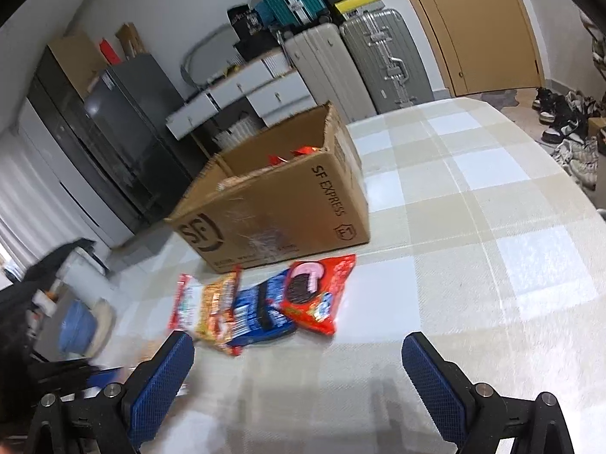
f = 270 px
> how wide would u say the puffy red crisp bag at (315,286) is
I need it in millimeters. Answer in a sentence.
It measures about 52 millimetres.
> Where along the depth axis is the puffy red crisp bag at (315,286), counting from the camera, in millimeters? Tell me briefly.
Close to 224 millimetres.
